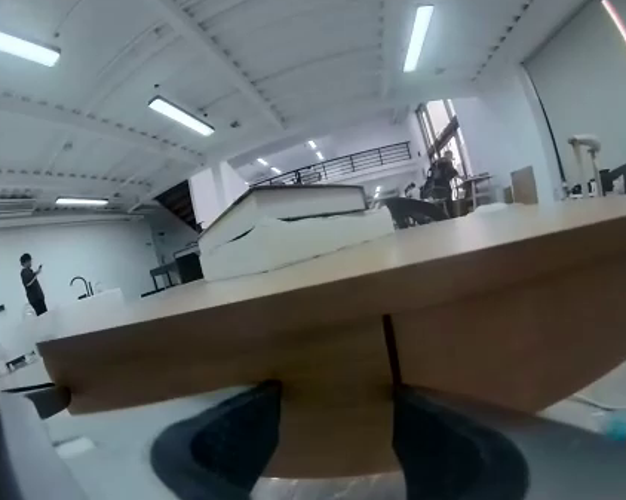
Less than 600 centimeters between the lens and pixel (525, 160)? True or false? True
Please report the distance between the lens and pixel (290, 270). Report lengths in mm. Around 146 millimeters
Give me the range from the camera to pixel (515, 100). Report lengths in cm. Around 239.7 centimeters
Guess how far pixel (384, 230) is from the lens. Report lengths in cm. Around 32.9 centimeters
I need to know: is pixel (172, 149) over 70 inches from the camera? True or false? True
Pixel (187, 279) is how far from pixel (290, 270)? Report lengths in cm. Around 245.0 centimeters
